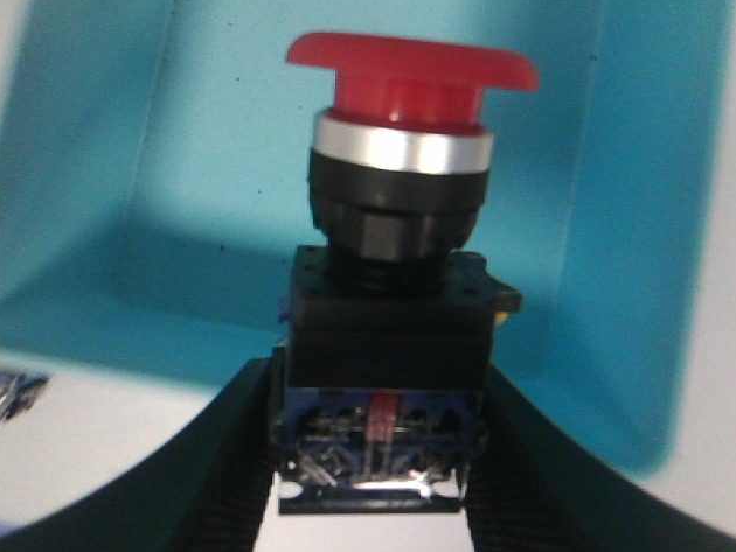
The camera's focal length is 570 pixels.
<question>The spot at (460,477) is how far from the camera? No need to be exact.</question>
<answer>Roughly 0.10 metres.</answer>
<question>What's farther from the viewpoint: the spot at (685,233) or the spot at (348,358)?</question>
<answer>The spot at (685,233) is deeper.</answer>
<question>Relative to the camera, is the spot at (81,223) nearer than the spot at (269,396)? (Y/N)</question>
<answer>N</answer>
